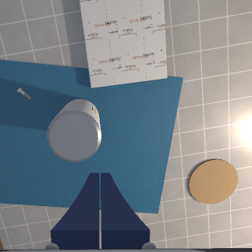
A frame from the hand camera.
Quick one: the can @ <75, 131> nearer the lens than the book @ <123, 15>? Yep
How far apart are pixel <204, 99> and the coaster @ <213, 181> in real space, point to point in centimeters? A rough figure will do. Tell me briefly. I'd say 16 cm.
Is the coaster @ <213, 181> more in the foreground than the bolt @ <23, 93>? Nope
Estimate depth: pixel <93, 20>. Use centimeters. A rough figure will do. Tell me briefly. 31 cm.
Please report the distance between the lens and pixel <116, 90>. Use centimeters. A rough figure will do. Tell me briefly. It's about 36 cm away.
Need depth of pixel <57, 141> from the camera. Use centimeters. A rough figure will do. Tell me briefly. About 24 cm.
